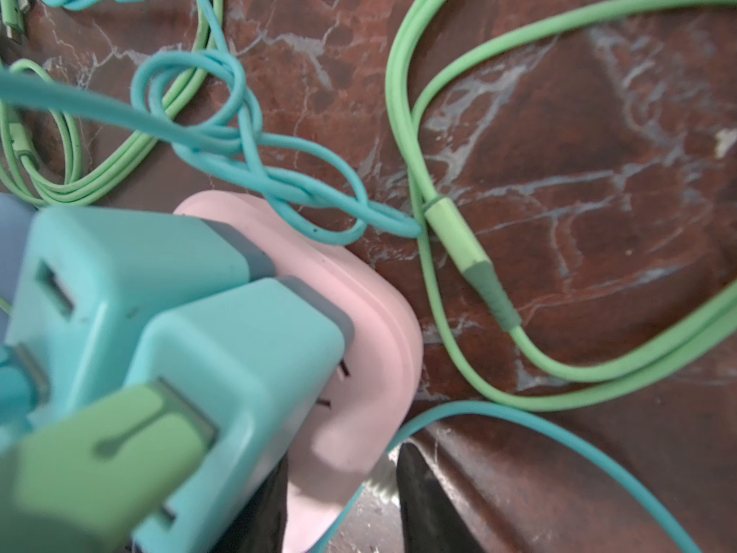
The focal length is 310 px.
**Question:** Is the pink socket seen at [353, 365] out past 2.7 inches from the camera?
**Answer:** Yep.

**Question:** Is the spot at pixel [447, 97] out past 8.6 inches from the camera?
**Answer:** Nope.

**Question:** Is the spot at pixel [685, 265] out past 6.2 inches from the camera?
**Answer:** Nope.

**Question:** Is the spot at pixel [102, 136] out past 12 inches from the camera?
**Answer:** Nope.

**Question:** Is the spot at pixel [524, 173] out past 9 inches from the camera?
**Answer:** Nope.

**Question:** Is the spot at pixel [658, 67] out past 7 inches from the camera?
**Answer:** Nope.

